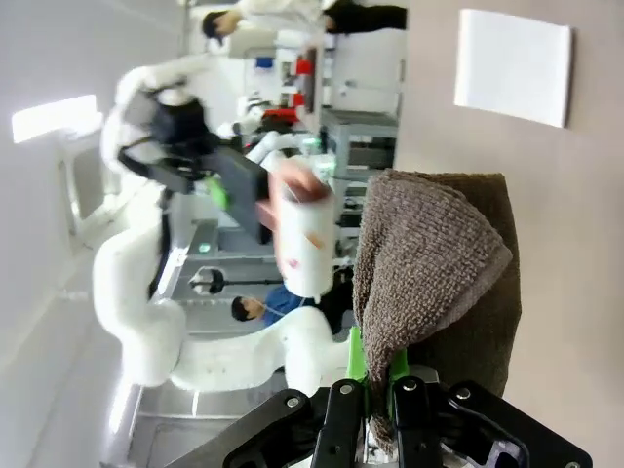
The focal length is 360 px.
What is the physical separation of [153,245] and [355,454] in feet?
1.754

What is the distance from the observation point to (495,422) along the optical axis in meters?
0.075

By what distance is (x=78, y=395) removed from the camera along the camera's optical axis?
6.507ft

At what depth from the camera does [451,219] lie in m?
0.108

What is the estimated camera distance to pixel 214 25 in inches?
72.46

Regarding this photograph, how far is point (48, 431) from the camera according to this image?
151.9cm

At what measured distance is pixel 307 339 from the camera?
68.4 cm

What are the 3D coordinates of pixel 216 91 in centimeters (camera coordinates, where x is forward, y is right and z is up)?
(491.3, -135.0, 231.2)

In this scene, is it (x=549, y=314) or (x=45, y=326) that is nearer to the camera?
(x=549, y=314)

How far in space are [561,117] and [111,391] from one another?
318.9 centimetres

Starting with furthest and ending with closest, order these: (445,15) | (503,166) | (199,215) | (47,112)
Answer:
1. (199,215)
2. (47,112)
3. (445,15)
4. (503,166)

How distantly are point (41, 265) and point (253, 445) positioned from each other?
2.365 meters

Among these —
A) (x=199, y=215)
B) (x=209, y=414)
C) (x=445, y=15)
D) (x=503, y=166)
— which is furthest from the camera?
(x=199, y=215)

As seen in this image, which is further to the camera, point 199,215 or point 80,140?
point 199,215

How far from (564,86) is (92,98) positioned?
119.08 inches

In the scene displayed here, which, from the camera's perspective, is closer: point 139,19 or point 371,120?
point 371,120

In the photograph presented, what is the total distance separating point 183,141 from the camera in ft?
1.358

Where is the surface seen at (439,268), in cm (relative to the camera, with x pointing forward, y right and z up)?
(10.8, 4.2, -0.8)

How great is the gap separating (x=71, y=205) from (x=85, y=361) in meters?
1.144

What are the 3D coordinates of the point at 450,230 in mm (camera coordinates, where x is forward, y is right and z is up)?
(108, 46, 5)

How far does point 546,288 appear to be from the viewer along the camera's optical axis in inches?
12.15

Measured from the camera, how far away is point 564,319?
0.916ft

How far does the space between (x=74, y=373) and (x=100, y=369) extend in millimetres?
413
